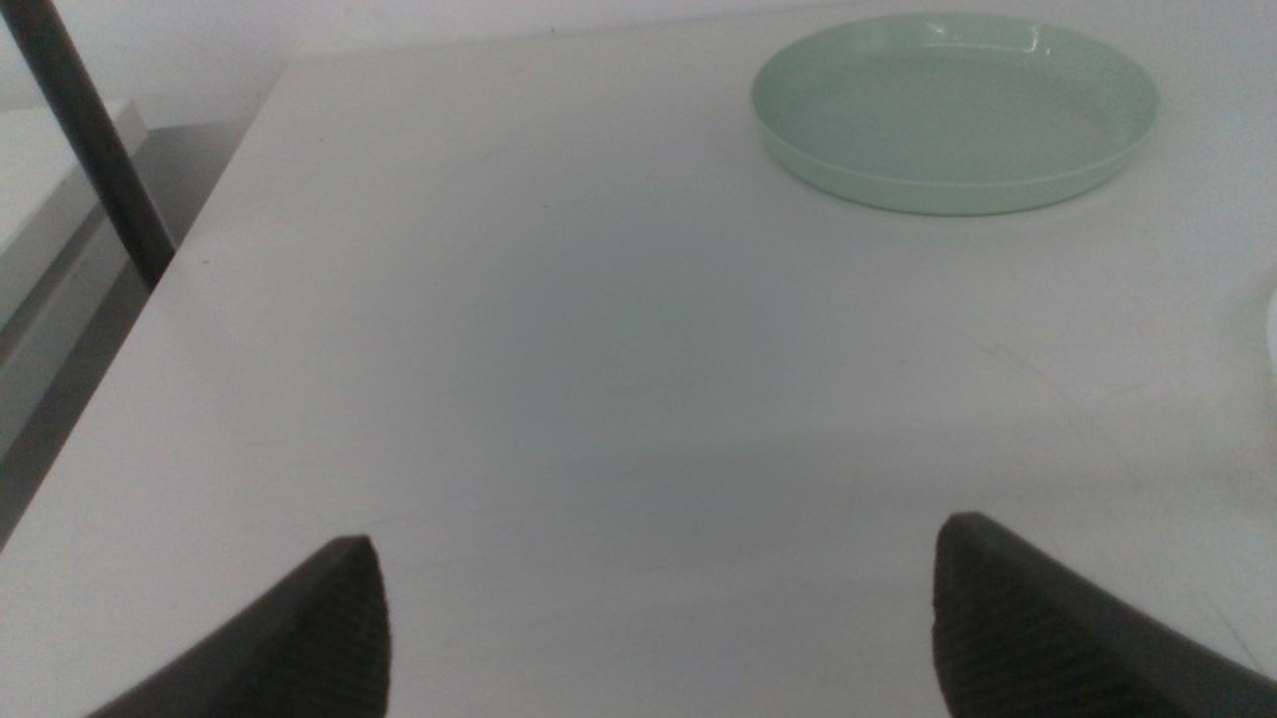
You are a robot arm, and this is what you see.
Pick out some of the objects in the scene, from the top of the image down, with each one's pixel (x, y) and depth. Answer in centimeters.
- black metal pole: [42, 50]; 35.3 cm
- light green plate: [942, 114]; 45.0 cm

